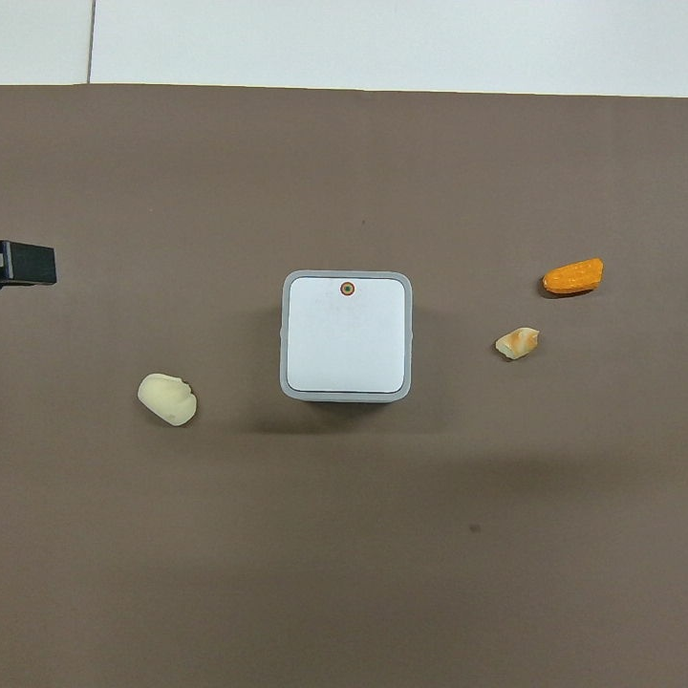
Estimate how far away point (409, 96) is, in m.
0.93
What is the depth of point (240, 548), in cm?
84.7
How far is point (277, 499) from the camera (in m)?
0.85
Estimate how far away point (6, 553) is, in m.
0.83
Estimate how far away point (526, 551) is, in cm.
84.9
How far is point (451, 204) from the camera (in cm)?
91.0
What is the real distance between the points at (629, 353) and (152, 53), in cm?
78.8
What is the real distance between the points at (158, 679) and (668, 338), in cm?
79.7
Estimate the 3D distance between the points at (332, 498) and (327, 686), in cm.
23.1
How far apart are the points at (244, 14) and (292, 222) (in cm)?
32.3
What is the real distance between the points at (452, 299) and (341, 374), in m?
0.22
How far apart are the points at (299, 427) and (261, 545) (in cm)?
15.8
